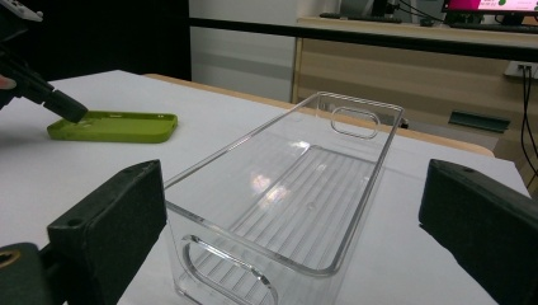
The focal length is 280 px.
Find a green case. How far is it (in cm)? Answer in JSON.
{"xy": [133, 127], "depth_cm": 38.5}
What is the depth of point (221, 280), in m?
0.18
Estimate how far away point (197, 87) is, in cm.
67.2
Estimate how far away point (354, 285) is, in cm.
18.4
